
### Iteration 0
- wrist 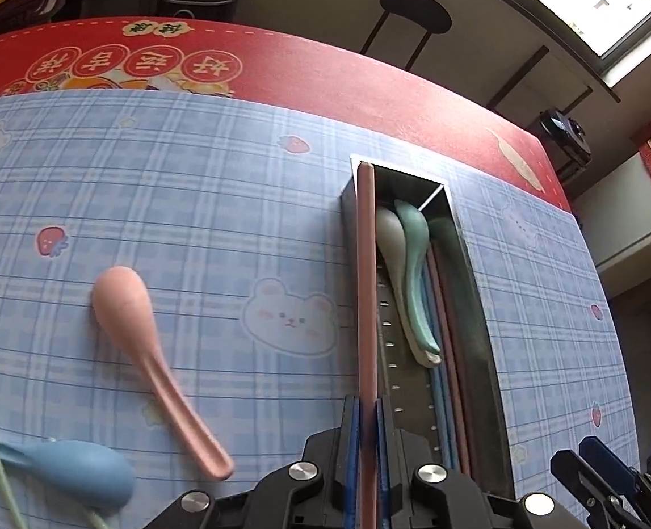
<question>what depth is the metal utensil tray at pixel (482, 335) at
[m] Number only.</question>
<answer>0.229</answer>

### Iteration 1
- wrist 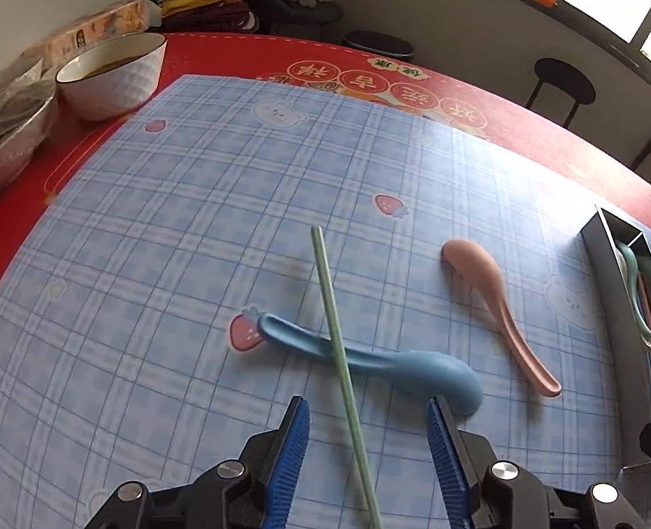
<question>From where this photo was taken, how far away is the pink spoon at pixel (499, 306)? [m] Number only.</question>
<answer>0.231</answer>
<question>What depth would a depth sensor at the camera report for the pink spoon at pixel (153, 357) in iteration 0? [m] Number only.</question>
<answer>0.176</answer>
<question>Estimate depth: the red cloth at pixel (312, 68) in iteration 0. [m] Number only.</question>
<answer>0.402</answer>
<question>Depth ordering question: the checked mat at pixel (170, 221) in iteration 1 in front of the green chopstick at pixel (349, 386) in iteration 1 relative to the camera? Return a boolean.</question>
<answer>False</answer>
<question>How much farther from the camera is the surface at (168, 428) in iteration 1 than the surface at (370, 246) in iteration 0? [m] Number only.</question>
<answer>0.031</answer>
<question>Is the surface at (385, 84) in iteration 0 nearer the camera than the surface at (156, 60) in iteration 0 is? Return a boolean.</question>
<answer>False</answer>
